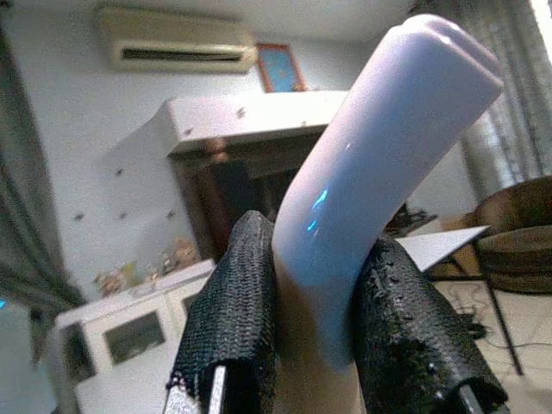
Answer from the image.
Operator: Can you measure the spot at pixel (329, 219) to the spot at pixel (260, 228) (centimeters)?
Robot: Around 1.7 cm.
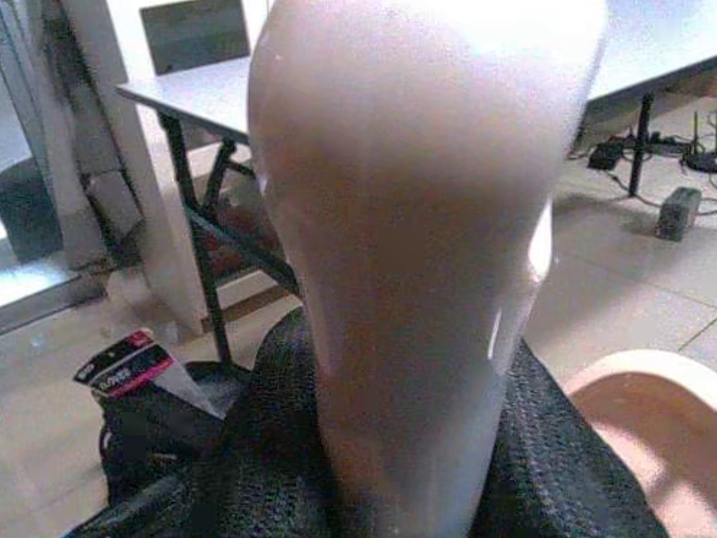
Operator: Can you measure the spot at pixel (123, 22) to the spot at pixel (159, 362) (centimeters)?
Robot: Around 68.8 cm.
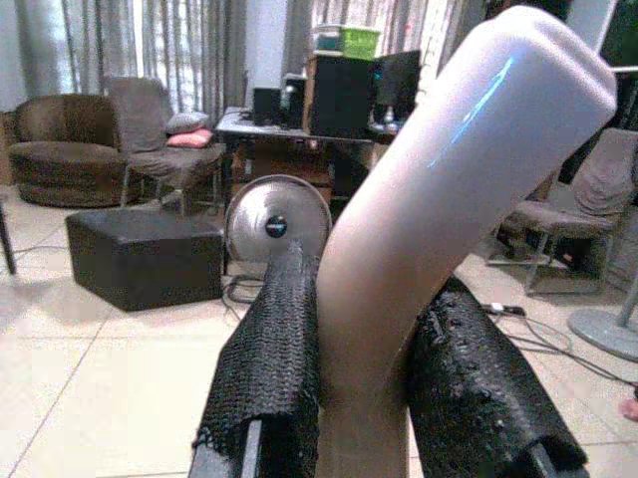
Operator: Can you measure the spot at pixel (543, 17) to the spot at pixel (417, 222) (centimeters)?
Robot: Around 3.8 cm.
